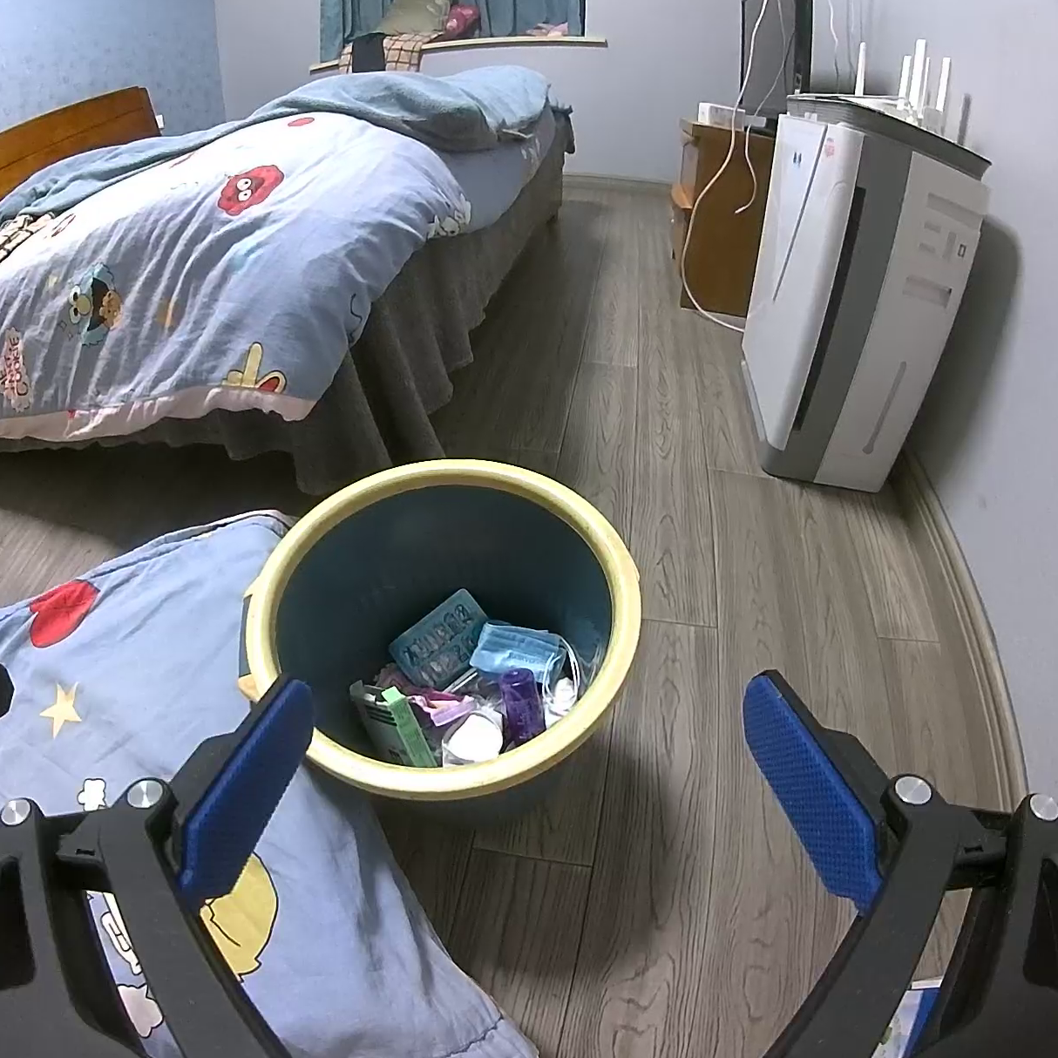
Checking the blue cartoon quilt seen at 186,269 against the white air purifier seen at 857,313, the farther from the camera turns out to be the white air purifier.
The real-world length of the teal blister pack seen at 438,640 comes to approximately 4 in.
The width across the teal blister pack seen at 438,640 works out to 3 in.
The blue cartoon quilt seen at 186,269 and the white air purifier seen at 857,313 are 33 in apart.
The estimated depth of the blue face mask seen at 517,650 from the camera is 19 in.
